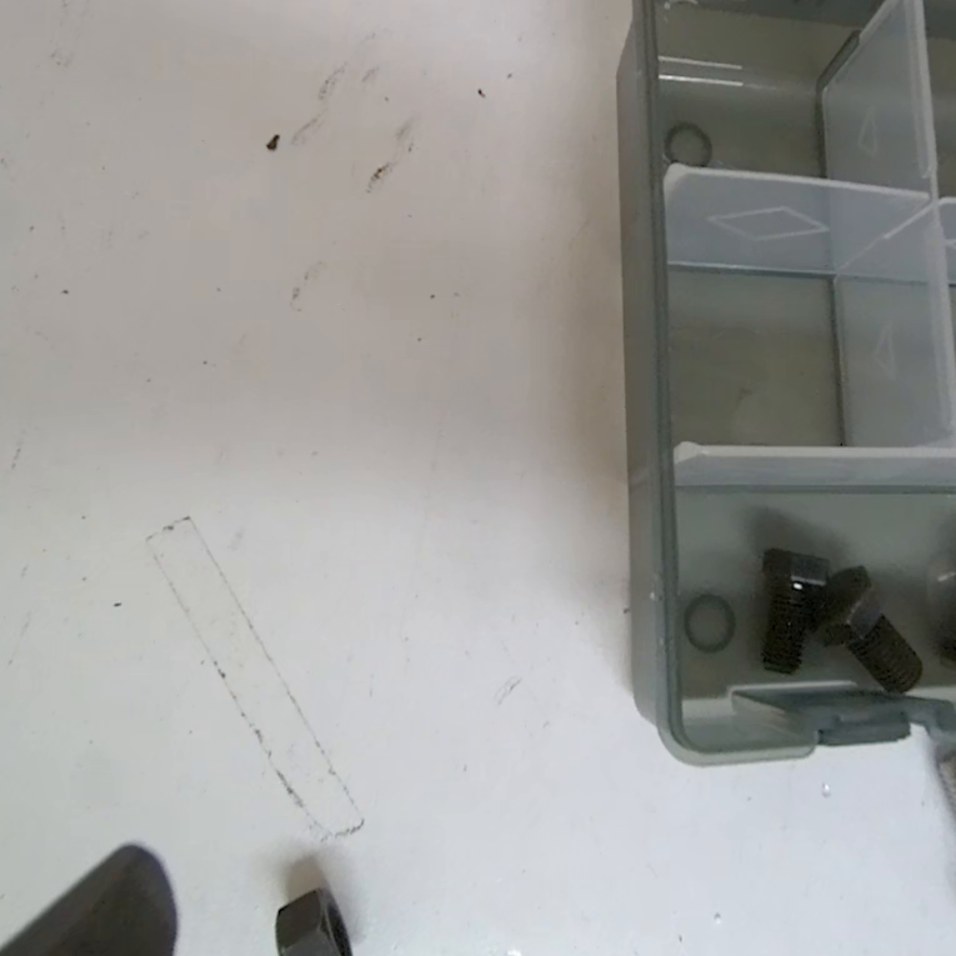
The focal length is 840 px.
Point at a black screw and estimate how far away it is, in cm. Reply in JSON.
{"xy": [794, 572], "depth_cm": 23.5}
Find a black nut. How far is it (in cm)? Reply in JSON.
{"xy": [310, 932], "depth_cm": 19.6}
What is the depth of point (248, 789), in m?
0.215
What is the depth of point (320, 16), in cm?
25.8
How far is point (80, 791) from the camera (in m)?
0.208
